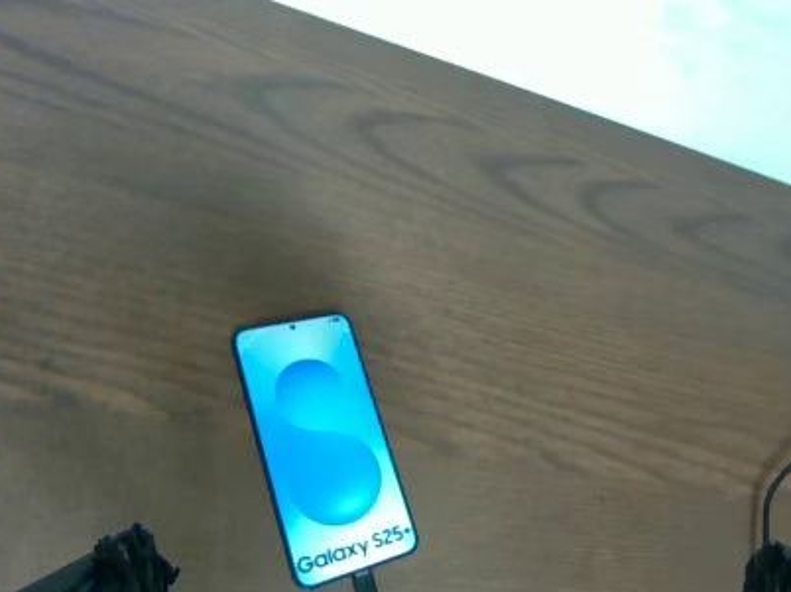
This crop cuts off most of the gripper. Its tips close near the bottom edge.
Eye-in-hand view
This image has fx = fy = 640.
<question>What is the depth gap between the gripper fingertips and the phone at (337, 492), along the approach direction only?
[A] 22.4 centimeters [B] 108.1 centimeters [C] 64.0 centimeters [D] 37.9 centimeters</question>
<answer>A</answer>
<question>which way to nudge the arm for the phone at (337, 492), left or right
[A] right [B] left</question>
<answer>B</answer>
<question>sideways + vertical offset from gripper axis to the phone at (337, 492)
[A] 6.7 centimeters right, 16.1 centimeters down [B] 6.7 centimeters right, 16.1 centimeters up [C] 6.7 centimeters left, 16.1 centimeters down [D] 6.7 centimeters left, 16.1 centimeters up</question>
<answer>C</answer>
